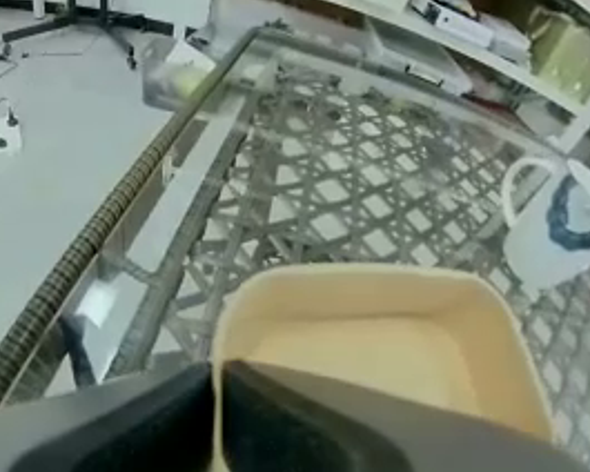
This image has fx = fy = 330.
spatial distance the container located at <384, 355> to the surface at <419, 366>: 23 mm.
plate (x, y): Can't see any plate.
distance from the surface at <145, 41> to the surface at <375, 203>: 2007 mm.
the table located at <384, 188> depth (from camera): 319 mm.
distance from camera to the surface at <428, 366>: 178 mm.
